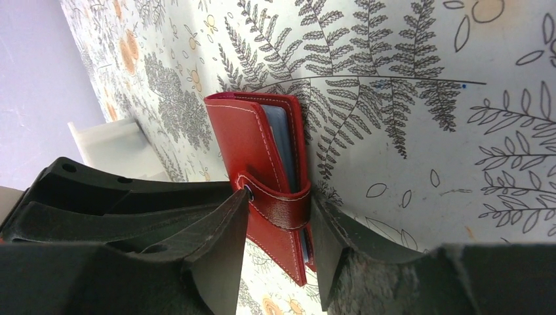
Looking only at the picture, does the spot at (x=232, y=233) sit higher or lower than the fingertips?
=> Lower.
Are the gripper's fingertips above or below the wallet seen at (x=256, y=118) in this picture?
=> Below.
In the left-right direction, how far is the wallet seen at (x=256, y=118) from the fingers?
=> Left 1.0 cm.
